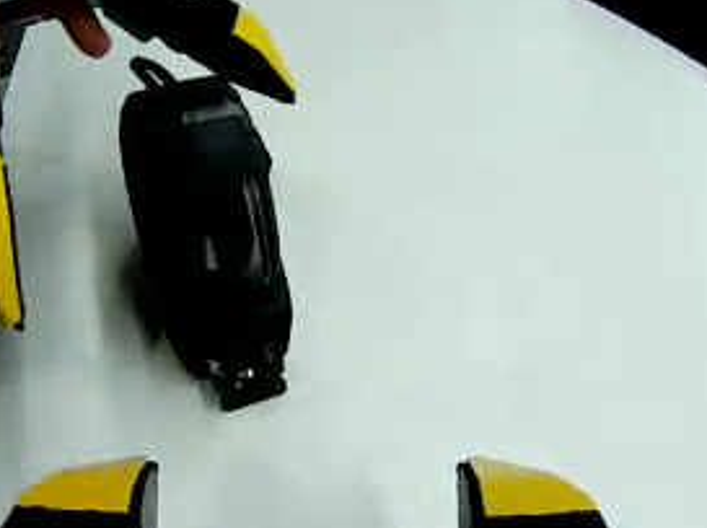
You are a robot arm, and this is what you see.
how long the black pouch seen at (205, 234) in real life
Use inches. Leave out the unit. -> 4.4
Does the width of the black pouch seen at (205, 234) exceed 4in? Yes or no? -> No
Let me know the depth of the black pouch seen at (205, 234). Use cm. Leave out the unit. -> 16.7
